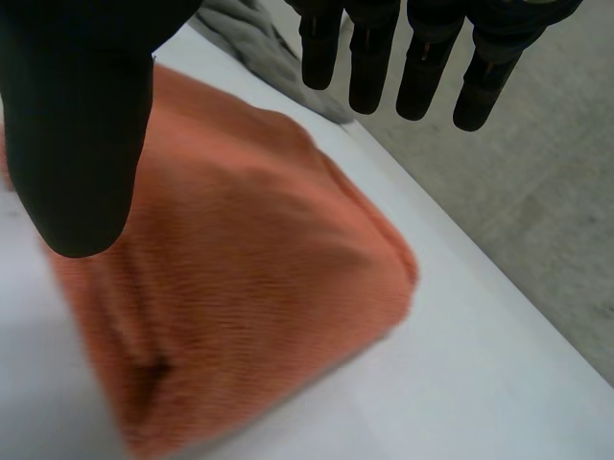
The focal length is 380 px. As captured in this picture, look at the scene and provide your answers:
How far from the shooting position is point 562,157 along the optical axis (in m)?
0.605

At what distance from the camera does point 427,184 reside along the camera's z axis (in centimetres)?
75.1

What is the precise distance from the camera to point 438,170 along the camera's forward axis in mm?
737

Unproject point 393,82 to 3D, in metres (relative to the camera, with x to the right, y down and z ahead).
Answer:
(0.194, -0.311, 0.812)

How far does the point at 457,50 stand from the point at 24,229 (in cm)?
77.9

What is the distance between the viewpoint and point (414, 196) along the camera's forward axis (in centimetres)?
64.2

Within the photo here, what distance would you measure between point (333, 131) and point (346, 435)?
503 mm

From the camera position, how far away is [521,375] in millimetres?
361

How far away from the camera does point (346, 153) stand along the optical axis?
0.564 m

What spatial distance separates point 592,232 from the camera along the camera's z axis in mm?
575

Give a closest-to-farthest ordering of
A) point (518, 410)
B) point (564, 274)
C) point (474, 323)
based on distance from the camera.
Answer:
point (518, 410) → point (474, 323) → point (564, 274)

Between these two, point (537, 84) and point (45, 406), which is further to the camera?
point (537, 84)

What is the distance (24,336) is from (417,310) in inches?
10.95

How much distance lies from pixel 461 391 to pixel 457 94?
2.000 feet

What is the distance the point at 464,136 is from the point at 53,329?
0.723m

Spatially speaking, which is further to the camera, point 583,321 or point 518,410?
point 583,321

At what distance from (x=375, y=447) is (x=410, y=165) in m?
0.660

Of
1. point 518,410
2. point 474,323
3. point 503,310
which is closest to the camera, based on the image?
point 518,410

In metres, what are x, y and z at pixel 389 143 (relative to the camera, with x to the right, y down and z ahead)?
(0.185, -0.179, 0.810)

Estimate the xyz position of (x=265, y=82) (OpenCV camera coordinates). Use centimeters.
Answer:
(-5.8, -21.8, 57.1)

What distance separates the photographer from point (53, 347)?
0.451 ft

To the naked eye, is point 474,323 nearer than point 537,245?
Yes

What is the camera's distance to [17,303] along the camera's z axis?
14.1 centimetres
